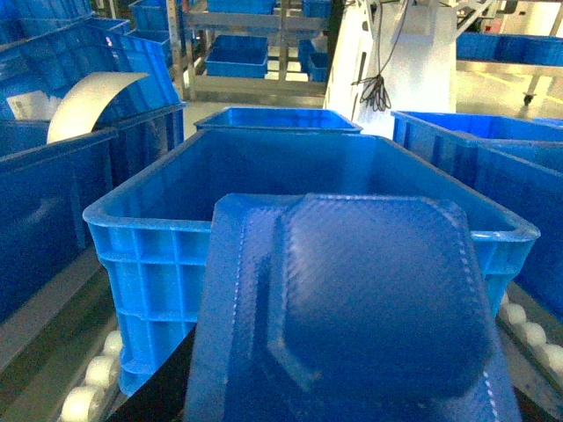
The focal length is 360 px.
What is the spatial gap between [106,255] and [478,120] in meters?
1.096

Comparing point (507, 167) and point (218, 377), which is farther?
point (507, 167)

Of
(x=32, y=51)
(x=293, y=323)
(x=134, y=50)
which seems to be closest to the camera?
(x=293, y=323)

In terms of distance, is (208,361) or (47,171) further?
(47,171)

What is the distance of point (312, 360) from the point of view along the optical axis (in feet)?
0.205

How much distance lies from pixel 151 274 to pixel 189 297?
0.031m

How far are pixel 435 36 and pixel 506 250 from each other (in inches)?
49.97

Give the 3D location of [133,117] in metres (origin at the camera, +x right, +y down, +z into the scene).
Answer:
(-0.298, -0.197, 0.676)

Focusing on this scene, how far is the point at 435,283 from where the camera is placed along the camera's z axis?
0.069 metres

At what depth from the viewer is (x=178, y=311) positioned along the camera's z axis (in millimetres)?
261

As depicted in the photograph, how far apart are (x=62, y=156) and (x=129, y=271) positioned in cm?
28.8

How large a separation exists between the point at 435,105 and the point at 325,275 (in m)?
1.442

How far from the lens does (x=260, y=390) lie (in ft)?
0.205

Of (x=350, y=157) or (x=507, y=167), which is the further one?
(x=350, y=157)

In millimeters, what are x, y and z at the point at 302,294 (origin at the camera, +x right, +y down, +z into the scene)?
(2, 14, 67)

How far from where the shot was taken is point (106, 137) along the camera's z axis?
54.6 cm

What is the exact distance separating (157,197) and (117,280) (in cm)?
12.0

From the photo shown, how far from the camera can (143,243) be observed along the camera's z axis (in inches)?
9.29

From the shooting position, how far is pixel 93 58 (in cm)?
61.9

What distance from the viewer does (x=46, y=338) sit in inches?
13.55

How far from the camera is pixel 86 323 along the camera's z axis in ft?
1.276

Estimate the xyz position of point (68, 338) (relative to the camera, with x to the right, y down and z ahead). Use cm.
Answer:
(-22.9, 12.3, 36.6)

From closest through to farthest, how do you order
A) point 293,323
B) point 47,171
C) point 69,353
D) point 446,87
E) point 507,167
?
point 293,323 < point 69,353 < point 47,171 < point 507,167 < point 446,87
